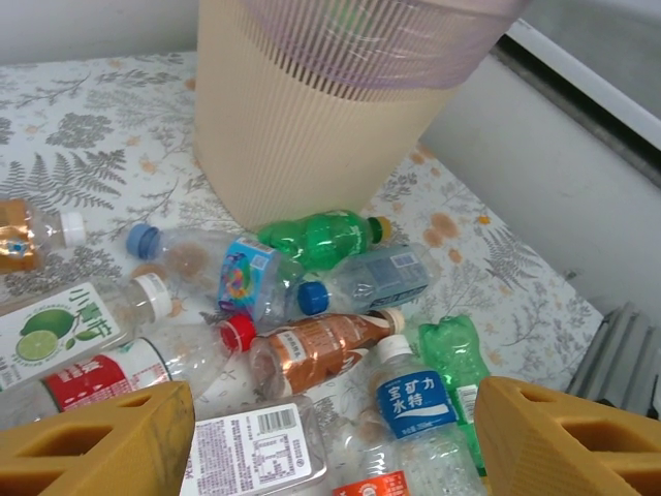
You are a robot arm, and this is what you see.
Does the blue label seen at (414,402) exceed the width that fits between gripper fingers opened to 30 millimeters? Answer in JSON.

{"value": true}

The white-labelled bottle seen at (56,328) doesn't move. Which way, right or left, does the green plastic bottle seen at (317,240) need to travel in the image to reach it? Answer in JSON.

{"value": "left"}

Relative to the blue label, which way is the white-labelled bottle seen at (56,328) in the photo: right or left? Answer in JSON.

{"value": "left"}

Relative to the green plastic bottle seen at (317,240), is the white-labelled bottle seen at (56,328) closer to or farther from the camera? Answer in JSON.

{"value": "closer"}

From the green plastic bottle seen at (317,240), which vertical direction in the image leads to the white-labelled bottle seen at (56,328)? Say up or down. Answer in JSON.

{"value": "down"}

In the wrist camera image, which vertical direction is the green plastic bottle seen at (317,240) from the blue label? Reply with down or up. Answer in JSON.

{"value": "up"}

